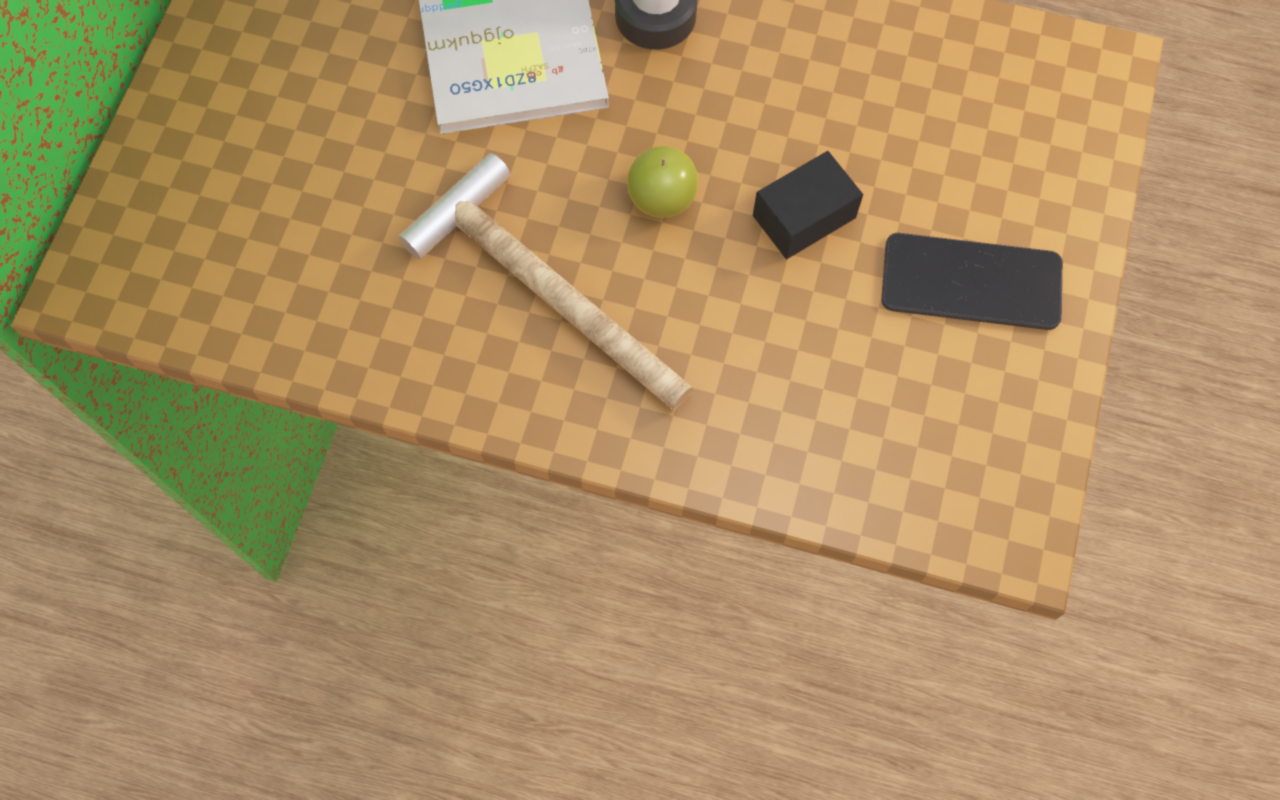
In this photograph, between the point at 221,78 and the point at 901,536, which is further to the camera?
the point at 221,78

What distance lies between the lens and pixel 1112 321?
1.13 m

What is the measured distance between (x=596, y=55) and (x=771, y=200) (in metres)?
0.23

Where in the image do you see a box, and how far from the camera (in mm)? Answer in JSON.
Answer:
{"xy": [807, 204], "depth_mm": 1116}

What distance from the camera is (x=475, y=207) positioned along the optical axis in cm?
113.8

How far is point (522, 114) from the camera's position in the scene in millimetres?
1189

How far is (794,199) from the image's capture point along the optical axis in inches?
44.02

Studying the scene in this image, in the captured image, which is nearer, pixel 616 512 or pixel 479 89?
pixel 479 89

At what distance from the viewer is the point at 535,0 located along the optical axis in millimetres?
1223

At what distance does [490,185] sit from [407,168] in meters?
0.09

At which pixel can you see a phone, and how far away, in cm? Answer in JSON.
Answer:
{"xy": [972, 281], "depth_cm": 113.0}

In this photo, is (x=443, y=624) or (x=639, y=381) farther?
(x=443, y=624)

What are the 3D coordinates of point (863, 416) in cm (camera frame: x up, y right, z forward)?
(-1.4, 18.5, 109.5)

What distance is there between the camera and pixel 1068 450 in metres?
1.08

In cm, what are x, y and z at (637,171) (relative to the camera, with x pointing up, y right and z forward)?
(19.3, -0.2, 112.1)

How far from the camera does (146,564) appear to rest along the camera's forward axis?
2.00 meters

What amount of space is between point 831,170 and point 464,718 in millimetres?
1114

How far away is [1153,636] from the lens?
1967 millimetres

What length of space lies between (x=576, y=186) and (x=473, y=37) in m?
0.17
